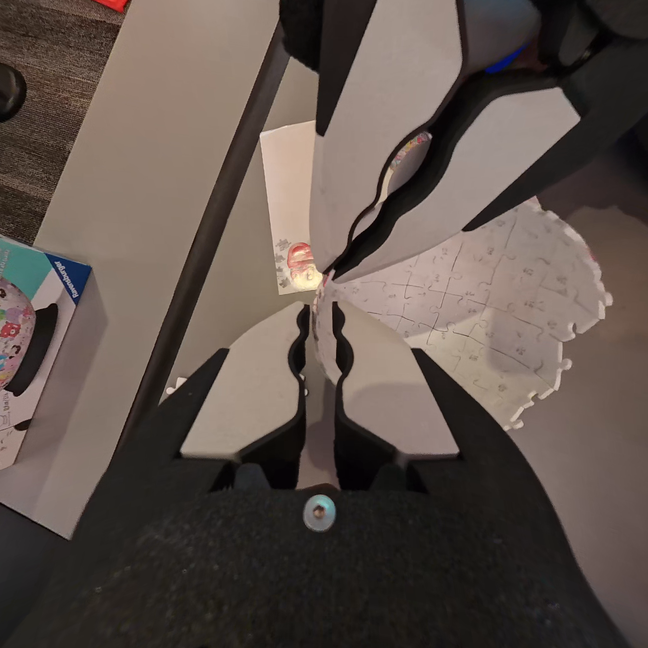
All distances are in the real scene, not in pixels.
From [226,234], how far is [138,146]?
126mm

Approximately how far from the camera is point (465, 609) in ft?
0.128

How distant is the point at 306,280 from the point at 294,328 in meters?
0.127

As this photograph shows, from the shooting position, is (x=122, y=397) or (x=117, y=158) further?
(x=117, y=158)

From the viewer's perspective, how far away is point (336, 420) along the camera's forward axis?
7.4cm

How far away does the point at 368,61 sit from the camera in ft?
0.230

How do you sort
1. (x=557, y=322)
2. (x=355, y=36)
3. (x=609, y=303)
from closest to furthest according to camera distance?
(x=355, y=36)
(x=609, y=303)
(x=557, y=322)

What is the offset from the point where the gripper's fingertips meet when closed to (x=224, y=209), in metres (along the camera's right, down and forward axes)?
(-0.086, -0.092, 0.097)

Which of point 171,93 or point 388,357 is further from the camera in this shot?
point 171,93

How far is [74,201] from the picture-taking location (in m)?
0.259

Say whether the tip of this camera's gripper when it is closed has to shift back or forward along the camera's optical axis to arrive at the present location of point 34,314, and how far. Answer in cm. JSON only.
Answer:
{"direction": "forward", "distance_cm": 7.7}

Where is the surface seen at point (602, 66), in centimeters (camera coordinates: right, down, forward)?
(7.0, -6.4, 6.8)

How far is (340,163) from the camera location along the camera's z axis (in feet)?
0.285

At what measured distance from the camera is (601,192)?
8.07 inches

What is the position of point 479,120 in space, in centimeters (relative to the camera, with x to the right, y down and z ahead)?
(4.4, -5.7, 7.6)

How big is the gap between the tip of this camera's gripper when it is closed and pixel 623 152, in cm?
26.5

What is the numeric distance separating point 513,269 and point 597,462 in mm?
158

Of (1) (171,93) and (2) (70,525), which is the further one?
(1) (171,93)

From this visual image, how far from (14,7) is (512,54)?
213.4cm

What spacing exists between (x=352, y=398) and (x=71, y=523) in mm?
313

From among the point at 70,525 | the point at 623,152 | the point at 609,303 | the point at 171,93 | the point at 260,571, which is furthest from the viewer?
the point at 171,93

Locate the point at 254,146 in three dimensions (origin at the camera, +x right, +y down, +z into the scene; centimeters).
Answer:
(-6.2, -15.8, 24.2)

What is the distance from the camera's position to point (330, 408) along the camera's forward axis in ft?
0.708

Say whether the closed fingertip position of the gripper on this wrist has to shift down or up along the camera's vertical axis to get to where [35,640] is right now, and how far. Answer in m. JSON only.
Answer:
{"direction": "down", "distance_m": 0.055}

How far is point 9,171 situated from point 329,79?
1.699m

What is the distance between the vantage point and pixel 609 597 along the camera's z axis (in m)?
0.184

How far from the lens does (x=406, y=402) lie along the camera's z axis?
2.96 inches
